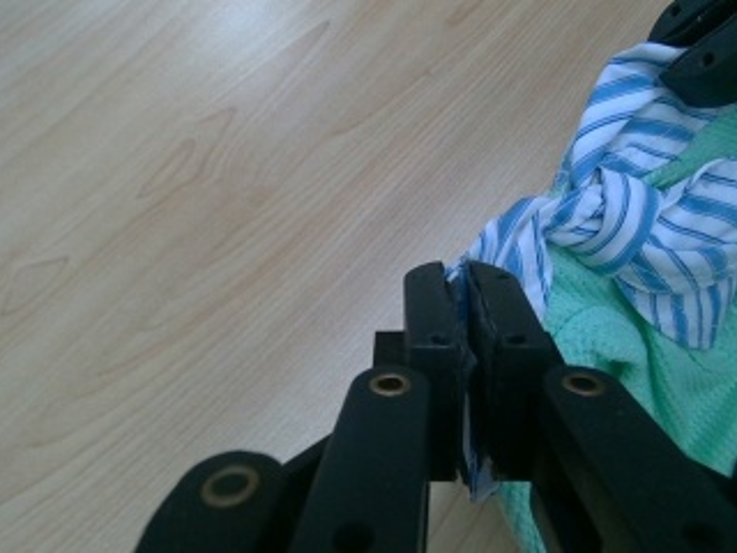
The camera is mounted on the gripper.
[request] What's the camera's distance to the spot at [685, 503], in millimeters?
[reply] 47 millimeters
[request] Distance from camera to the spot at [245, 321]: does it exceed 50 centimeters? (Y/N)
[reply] N
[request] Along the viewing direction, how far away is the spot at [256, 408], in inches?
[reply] 7.3 inches
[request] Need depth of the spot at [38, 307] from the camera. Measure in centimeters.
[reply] 20.8 centimeters
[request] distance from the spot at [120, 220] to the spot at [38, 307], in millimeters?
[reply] 47 millimeters
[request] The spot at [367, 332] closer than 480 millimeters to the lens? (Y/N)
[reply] Y
